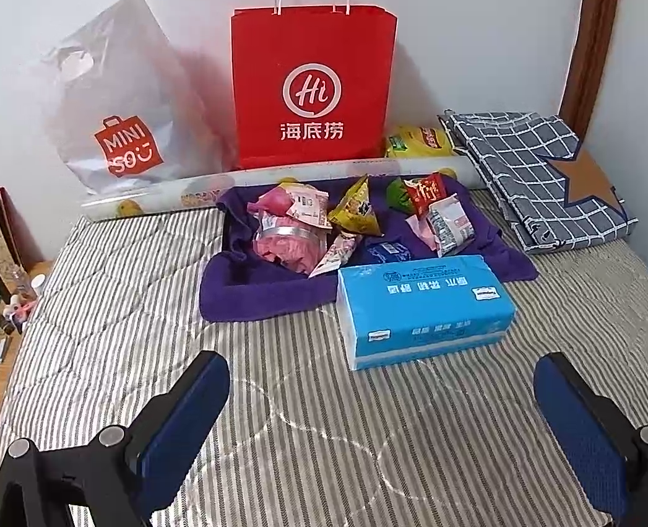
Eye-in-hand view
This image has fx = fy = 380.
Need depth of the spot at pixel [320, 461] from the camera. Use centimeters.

28 centimeters, roughly.

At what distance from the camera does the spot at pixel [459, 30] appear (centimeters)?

Roughly 56 centimeters.

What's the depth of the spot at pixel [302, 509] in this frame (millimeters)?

The spot at pixel [302, 509] sits about 244 millimeters away.

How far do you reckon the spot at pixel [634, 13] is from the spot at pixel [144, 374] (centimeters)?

The distance is about 97 centimeters.

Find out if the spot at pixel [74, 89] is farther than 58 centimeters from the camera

no

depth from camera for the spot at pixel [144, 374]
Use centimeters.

Roughly 34 centimeters.

